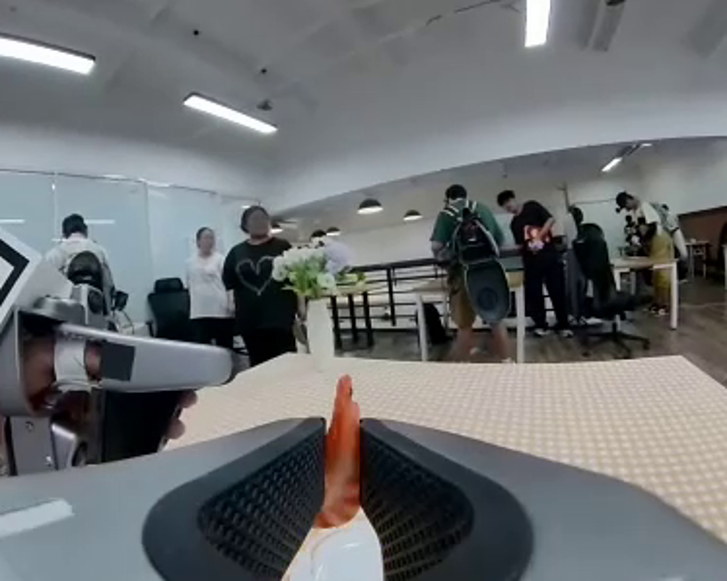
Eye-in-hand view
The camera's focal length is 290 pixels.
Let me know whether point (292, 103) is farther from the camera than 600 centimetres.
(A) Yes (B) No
B
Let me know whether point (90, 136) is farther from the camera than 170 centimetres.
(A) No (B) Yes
B
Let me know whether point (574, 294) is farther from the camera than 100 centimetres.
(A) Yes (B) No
A
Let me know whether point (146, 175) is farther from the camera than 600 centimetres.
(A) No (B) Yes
A
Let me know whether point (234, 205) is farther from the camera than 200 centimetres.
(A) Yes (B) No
A
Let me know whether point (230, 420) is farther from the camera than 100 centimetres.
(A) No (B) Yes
A
